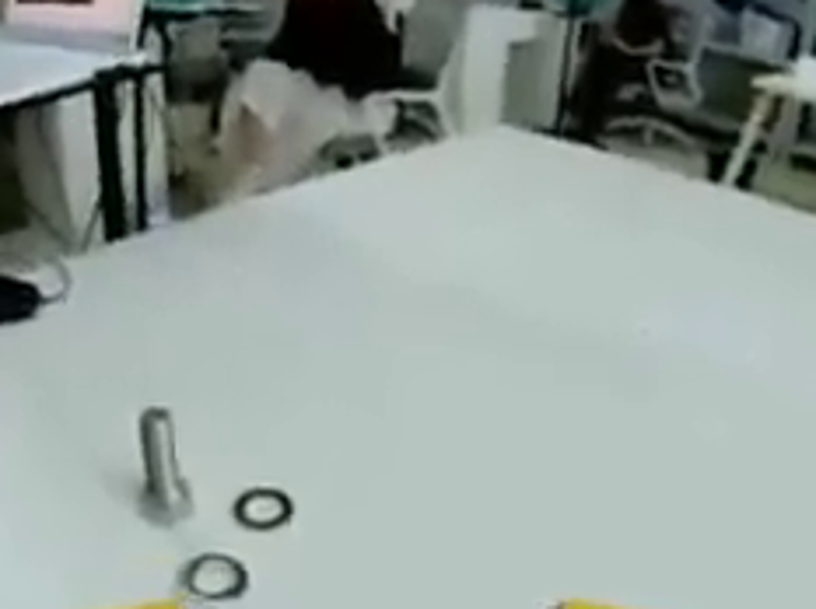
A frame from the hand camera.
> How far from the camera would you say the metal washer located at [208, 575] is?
~0.370 metres.
